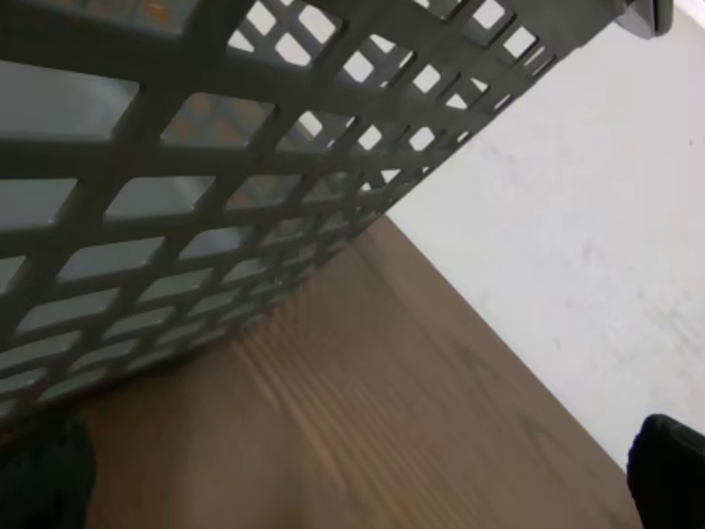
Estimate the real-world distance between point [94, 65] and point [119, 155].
2.4cm

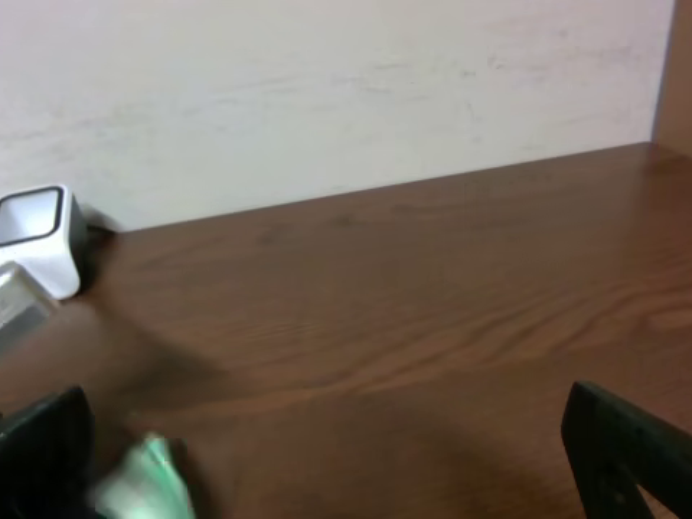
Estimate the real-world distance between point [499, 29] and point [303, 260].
36.2cm

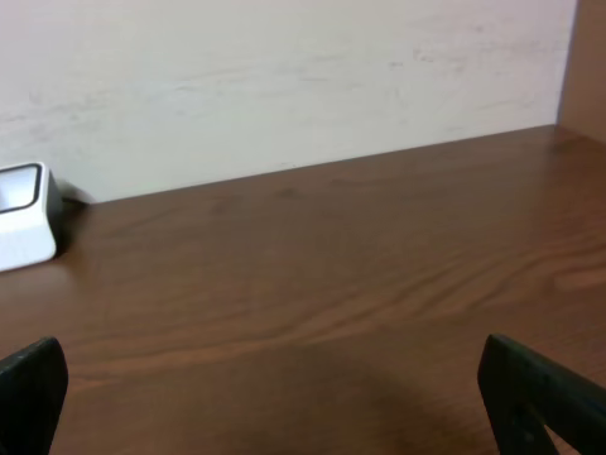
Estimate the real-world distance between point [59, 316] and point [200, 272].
14.0cm

